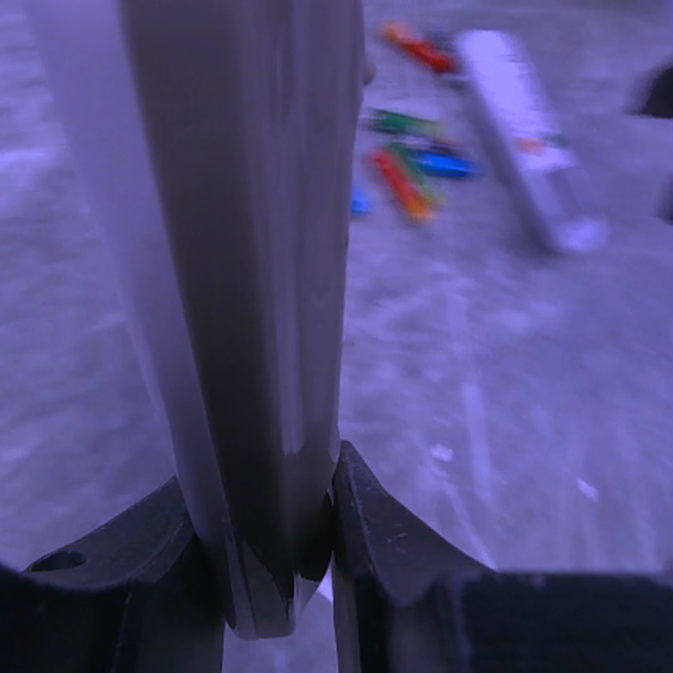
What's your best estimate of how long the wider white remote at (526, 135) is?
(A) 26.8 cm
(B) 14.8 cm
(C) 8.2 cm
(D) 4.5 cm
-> (B)
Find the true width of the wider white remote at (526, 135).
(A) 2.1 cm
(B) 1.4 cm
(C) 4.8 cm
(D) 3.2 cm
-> (C)
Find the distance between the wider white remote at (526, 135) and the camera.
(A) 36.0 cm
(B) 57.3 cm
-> (A)
